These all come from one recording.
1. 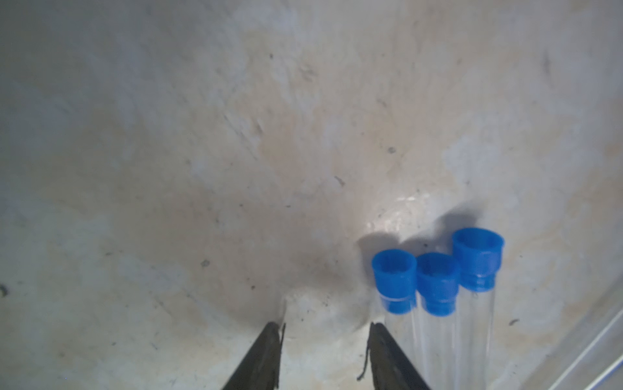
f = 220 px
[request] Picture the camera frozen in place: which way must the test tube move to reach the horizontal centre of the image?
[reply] Left
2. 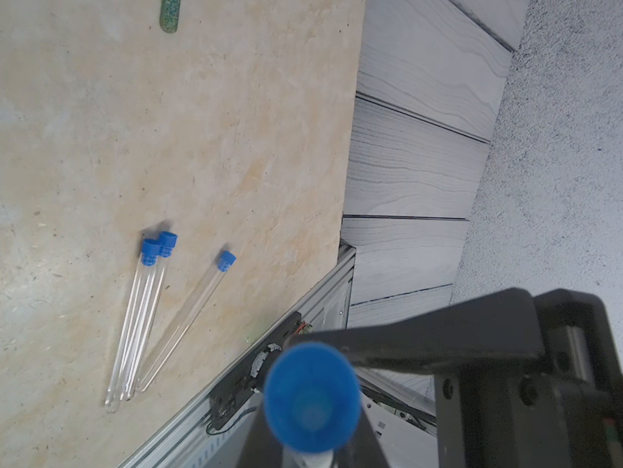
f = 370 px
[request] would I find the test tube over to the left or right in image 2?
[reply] Left
